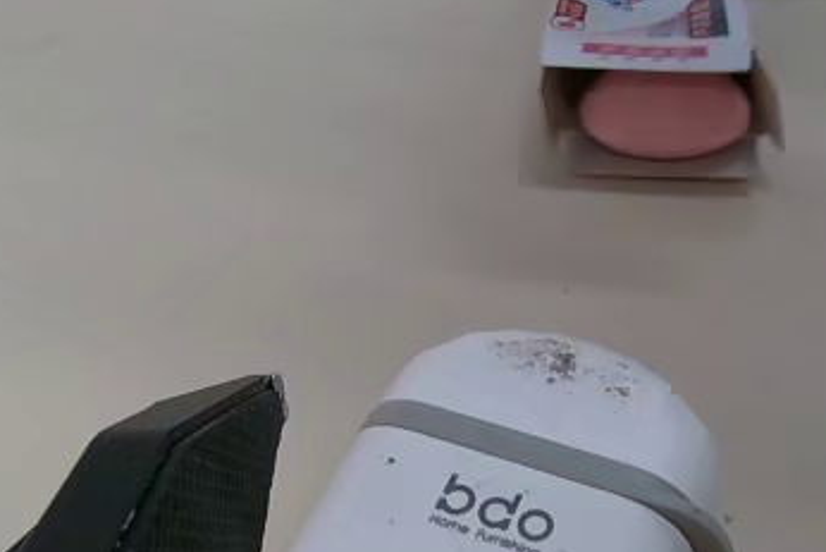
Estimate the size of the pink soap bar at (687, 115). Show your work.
Real size ≈ 4.8 cm
Opposite edges: (578, 115), (750, 115)
Size in pixels = 750 - 578 = 172 px
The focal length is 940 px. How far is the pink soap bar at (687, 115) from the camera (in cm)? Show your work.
Depth = focal length · real size / size in pixels = 940 · 4.8 / 172 = 26.2 cm
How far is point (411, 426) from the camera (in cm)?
16.0
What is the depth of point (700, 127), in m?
0.266
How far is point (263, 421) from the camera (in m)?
0.098
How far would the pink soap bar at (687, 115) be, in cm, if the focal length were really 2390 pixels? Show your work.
Depth = focal length · real size / size in pixels = 2390 · 4.8 / 172 = 66.7 cm
